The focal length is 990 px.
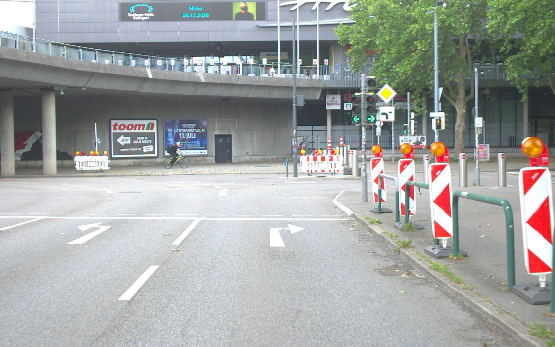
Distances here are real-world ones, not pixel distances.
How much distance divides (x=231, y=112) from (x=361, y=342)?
218 ft

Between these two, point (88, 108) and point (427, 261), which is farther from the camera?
point (88, 108)

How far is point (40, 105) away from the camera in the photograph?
68197 millimetres

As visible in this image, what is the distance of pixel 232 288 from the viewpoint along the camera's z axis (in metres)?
11.1

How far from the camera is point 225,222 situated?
21184 millimetres

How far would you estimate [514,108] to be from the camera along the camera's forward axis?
259 ft

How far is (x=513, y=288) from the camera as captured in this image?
1033cm

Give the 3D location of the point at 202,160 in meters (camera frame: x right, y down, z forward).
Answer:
(-5.40, -0.68, 72.81)

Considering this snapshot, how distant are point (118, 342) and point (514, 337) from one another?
10.6 ft

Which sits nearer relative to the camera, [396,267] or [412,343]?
[412,343]

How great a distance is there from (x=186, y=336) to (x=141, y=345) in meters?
0.50

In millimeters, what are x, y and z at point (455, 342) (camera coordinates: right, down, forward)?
(1455, 1390, 8028)

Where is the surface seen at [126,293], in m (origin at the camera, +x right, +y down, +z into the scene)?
(-1.58, 1.30, 10.51)

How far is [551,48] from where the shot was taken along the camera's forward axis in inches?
2258

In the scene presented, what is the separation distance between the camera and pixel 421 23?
67.0 m

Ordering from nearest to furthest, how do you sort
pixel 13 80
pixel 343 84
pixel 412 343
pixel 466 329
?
pixel 412 343 < pixel 466 329 < pixel 13 80 < pixel 343 84

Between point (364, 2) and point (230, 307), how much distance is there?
59921 mm

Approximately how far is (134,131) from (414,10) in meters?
21.0

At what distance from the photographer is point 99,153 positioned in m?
60.4

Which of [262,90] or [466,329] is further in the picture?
[262,90]

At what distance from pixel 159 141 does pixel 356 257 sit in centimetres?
5674

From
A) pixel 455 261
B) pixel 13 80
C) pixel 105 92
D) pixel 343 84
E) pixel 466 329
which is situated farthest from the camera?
pixel 343 84

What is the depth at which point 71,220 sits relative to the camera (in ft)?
69.6
